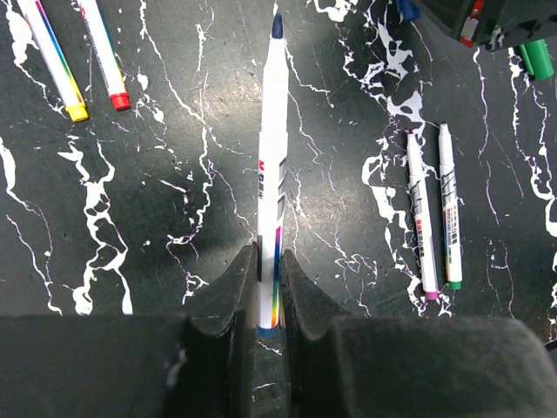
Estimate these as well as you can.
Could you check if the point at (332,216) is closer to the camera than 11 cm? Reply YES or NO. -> NO.
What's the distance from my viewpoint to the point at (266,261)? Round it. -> 13 cm.
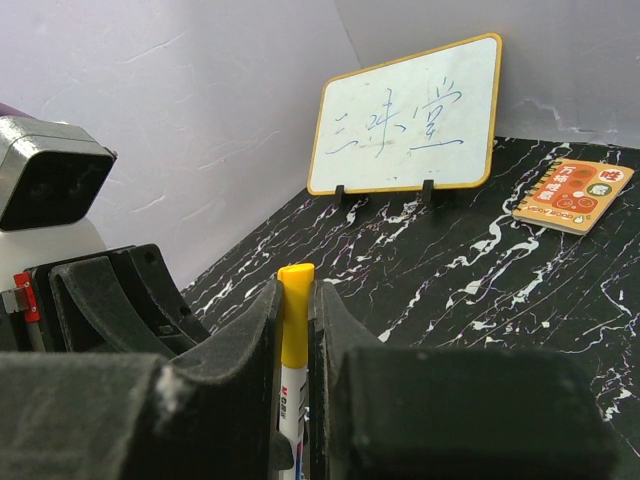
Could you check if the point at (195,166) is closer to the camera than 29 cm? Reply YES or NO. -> NO.
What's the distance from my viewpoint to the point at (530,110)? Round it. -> 54 cm.
